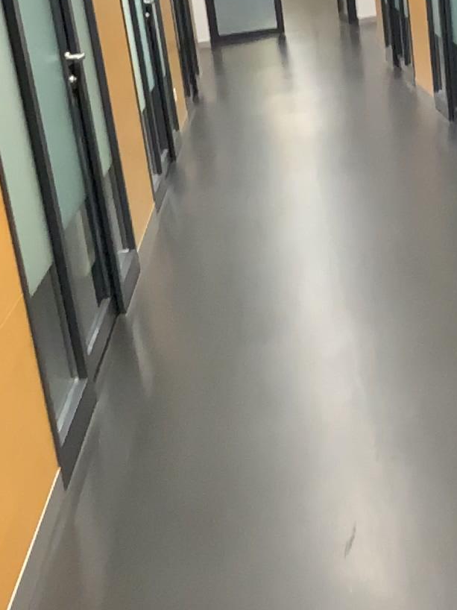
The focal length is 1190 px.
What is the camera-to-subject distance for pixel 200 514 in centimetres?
302

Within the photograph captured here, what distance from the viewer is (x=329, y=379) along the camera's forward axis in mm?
3763

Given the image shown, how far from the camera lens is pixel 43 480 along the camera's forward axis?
3.06 meters

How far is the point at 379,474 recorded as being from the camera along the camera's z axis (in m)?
3.09
